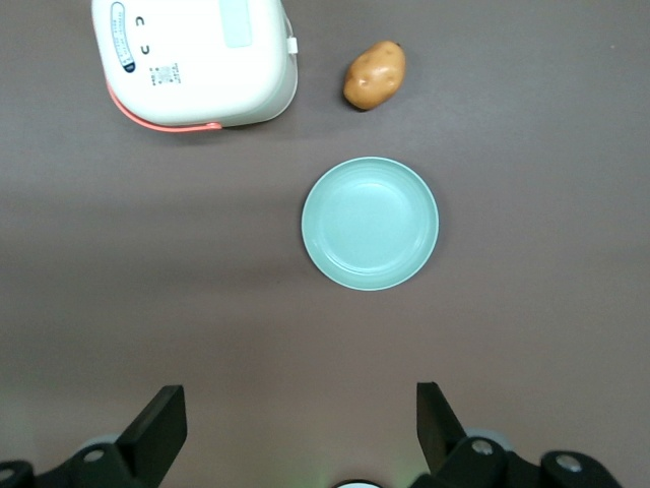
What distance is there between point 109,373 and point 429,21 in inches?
29.95

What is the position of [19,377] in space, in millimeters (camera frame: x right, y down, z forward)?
(-556, 239, 696)

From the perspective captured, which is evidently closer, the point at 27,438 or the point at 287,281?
the point at 287,281

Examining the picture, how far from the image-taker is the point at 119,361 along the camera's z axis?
2.219 ft

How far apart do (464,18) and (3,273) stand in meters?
0.82

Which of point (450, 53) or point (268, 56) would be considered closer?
point (268, 56)

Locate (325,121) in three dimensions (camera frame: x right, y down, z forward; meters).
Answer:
(-0.006, -0.178, 0.566)

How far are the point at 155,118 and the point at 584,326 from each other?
67.6 centimetres

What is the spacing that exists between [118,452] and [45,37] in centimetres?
68.1

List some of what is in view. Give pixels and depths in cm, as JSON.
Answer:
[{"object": "cooker", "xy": [194, 61], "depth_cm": 38.4}]

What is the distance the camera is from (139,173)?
599 millimetres

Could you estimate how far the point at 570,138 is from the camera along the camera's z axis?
21.71 inches

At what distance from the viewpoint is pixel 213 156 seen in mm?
587

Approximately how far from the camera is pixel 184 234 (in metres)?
0.62

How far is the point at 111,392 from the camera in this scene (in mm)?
692

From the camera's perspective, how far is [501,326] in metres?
0.62

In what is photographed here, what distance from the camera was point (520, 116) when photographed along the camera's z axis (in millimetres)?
549

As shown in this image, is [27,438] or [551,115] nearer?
[551,115]
